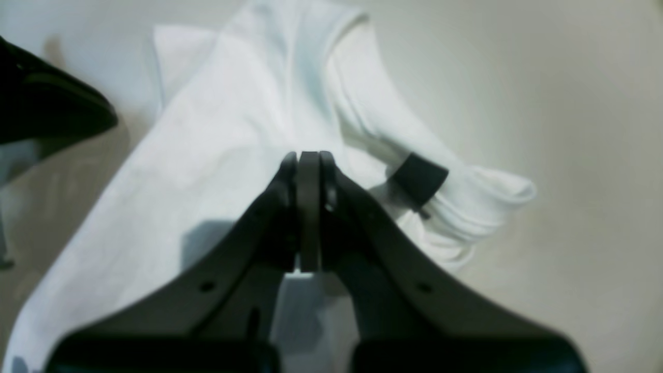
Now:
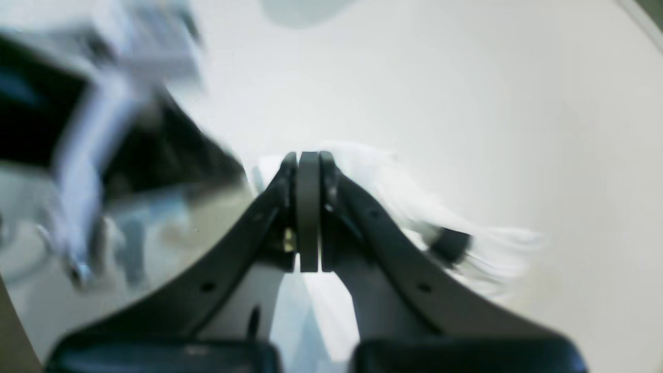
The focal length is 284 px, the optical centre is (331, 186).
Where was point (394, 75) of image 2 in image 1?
out of view
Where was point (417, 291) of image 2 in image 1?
on the gripper
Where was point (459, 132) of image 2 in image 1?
out of view
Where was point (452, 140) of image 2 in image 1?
out of view
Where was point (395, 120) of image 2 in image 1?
out of view
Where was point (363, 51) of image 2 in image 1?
out of view
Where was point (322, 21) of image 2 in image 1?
out of view
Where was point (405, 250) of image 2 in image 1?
on the gripper
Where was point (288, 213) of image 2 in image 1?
on the gripper
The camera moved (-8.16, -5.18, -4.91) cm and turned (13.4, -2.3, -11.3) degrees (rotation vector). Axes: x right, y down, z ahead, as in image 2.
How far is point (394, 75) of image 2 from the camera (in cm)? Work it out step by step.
In image 1: out of view, so can't triangulate
Depth ≈ 30.6 cm
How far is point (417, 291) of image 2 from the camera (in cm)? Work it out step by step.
In image 1: it moves with the camera, so can't triangulate
Depth ≈ 5.7 cm
